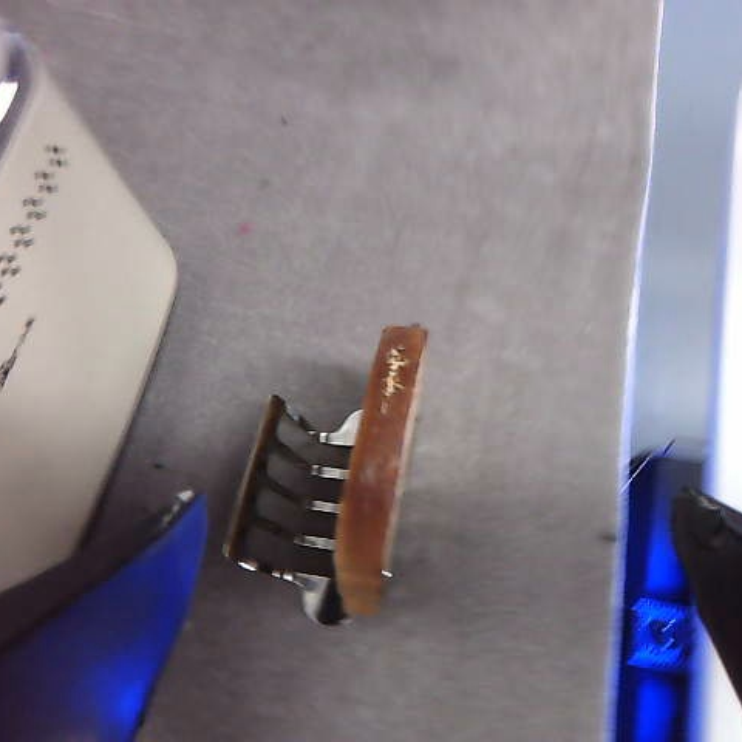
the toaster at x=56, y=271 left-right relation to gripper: left
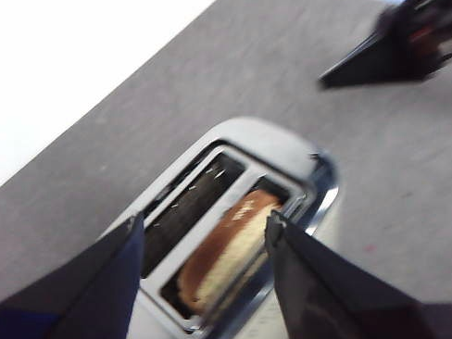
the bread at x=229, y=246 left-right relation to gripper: right
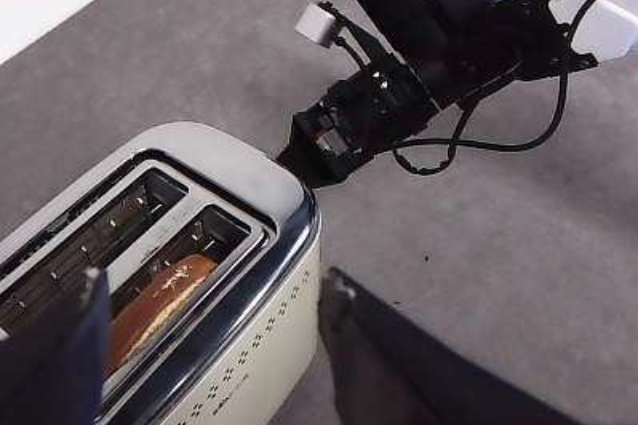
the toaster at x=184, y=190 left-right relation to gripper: left
